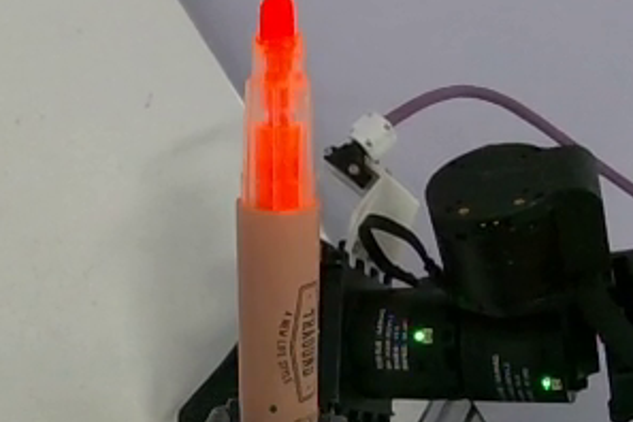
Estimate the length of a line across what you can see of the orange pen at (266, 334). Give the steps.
Physical size: about 1.0 cm
Endpoints: (239, 334), (316, 334)
Size in pixels = 316 - 239 = 77 px
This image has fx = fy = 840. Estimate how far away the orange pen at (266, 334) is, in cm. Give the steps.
Distance from the camera = focal length * physical size / size in pixels = 840 * 1.0 / 77 = 10.9 cm
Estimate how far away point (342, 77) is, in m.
0.73
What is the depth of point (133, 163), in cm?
56.1
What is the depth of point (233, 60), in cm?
76.4
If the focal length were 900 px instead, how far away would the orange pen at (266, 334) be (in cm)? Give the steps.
Distance from the camera = focal length * physical size / size in pixels = 900 * 1.0 / 77 = 11.7 cm
